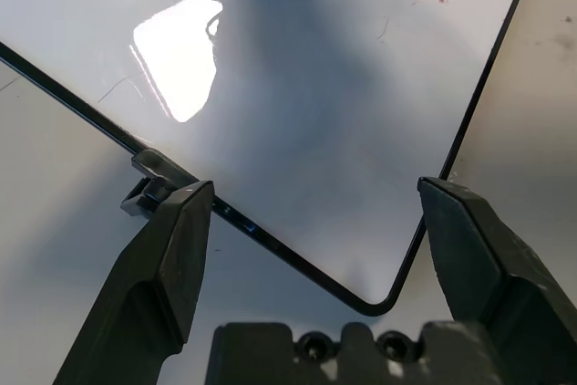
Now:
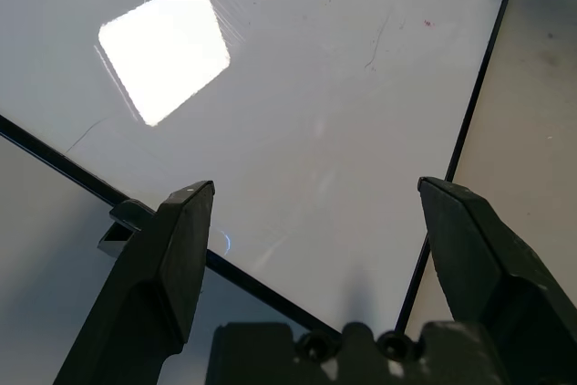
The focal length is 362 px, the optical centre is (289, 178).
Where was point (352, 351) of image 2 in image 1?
on the gripper
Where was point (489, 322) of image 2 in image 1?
on the gripper
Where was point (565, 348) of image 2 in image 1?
on the gripper
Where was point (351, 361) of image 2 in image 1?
on the gripper
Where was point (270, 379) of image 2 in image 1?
on the gripper
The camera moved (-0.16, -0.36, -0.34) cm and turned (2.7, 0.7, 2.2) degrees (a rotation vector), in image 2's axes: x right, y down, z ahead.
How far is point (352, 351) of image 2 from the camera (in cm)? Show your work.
Match in image 1: it moves with the camera, so can't triangulate
Depth: about 6.0 cm
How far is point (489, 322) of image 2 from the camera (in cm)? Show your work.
Match in image 1: it moves with the camera, so can't triangulate
Depth: about 7.9 cm
